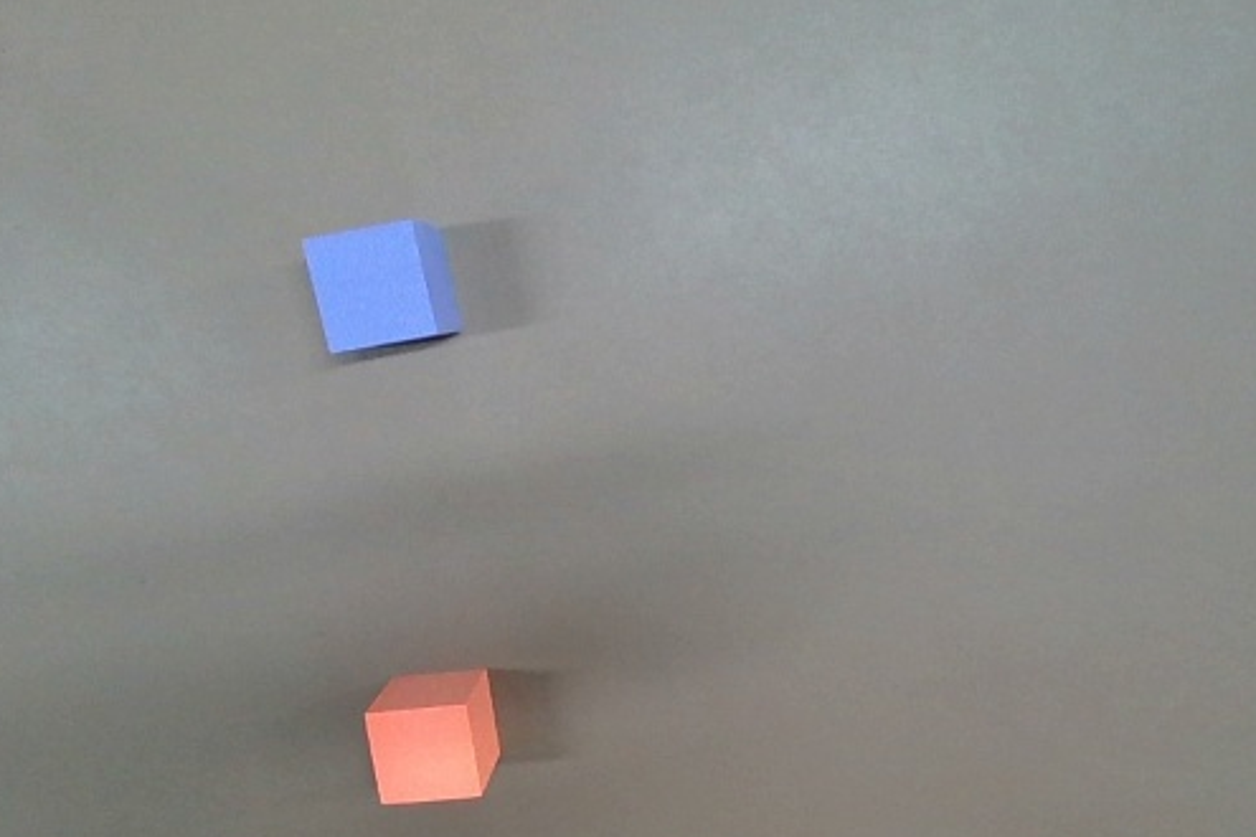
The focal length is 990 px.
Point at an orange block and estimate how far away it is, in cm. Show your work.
Position in the image: (432, 726)
Edges: (372, 742), (496, 732)
Apparent size = √((496 − 372)² + (742 − 732)²) = 124 px
Actual size ≈ 7.4 cm
Distance = focal length × actual size ÷ apparent size = 990 × 7.4 ÷ 124 = 59.1 cm
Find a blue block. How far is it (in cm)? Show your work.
Position in the image: (381, 277)
Edges: (315, 298), (450, 273)
Apparent size = √((450 − 315)² + (298 − 273)²) = 137 px
Actual size ≈ 7.3 cm
Distance = focal length × actual size ÷ apparent size = 990 × 7.3 ÷ 137 = 52.8 cm
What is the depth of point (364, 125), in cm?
54.9
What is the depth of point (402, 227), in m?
0.504
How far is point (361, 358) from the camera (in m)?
0.582
